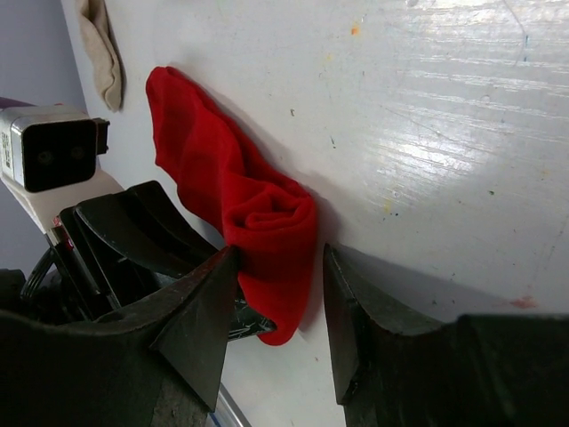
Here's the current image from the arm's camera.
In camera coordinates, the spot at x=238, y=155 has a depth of 6.5 inches.
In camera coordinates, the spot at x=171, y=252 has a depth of 7.7 inches.
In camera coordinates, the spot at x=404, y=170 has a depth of 4.3 inches.
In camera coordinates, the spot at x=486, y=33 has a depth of 3.2 inches.
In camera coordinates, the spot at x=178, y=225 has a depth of 8.4 inches.
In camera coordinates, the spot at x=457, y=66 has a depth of 3.5 inches.
